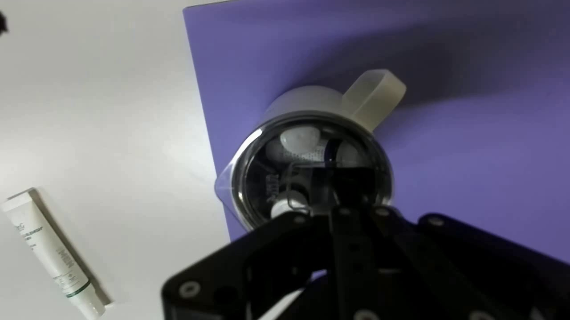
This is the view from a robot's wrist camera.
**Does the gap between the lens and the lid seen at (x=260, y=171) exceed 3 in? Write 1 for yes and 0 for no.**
1

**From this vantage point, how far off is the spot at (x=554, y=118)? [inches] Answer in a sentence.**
By my estimate, the spot at (x=554, y=118) is 9.5 in from the camera.

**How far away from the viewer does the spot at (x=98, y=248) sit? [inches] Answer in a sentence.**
The estimated depth of the spot at (x=98, y=248) from the camera is 12.6 in.

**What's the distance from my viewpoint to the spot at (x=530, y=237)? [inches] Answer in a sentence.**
The spot at (x=530, y=237) lies at roughly 10.9 in from the camera.

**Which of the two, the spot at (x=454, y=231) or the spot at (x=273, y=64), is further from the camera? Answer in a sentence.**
Of the spot at (x=454, y=231) and the spot at (x=273, y=64), the one sitting further away is the spot at (x=273, y=64).

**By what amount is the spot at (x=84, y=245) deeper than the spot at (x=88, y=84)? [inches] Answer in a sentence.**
The additional distance from the camera to the spot at (x=84, y=245), beyond the spot at (x=88, y=84), is 2.3 in.

